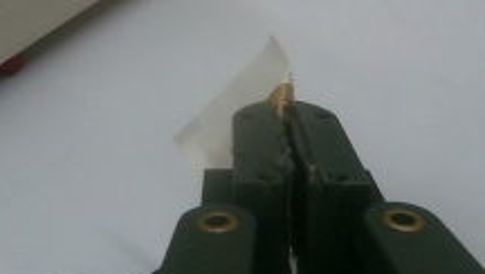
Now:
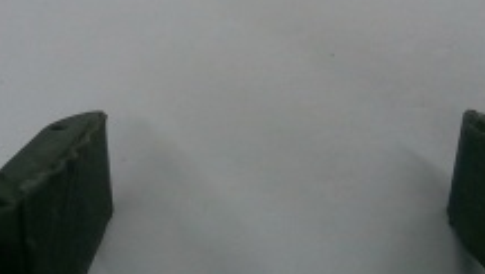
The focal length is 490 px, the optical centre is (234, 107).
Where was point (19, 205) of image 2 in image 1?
on the gripper
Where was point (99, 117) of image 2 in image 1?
on the gripper
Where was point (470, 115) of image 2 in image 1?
on the gripper
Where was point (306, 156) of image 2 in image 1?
out of view
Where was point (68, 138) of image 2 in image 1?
on the gripper
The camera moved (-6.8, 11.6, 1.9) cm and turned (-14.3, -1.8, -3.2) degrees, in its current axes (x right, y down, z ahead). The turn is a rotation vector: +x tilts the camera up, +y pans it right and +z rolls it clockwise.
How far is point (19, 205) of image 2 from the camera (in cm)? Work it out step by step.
Match in image 1: it moves with the camera, so can't triangulate
Depth ≈ 6.2 cm
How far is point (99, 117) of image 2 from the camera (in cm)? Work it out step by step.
Match in image 1: it moves with the camera, so can't triangulate
Depth ≈ 8.8 cm
